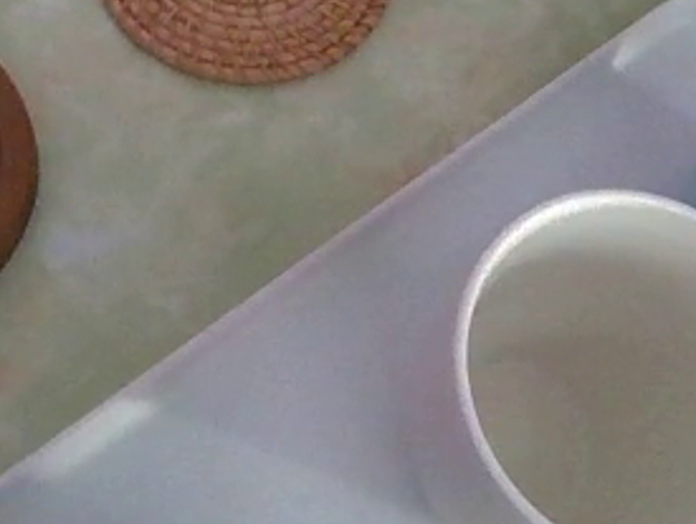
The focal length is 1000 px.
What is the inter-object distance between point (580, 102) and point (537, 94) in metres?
0.021

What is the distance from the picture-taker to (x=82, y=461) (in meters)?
0.285

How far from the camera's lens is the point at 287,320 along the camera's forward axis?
0.308m

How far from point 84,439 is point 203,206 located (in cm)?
8.1

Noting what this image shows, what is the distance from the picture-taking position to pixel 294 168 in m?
0.329

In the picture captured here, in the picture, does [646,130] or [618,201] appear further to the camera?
[646,130]

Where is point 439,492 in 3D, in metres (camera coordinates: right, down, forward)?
(0.023, 0.058, 0.262)

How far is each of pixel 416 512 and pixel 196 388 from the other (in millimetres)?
73

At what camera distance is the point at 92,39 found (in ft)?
1.097

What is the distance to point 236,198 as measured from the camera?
1.060 ft

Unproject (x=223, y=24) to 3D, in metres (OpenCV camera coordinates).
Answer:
(-0.043, -0.083, 0.339)

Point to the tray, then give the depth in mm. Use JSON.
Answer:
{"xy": [310, 386], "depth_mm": 303}

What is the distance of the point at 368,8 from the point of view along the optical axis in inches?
13.81

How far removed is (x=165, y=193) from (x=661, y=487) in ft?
0.559

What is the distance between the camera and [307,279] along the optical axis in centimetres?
31.2

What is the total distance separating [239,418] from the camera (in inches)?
11.67

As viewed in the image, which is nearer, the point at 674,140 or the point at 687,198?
the point at 687,198
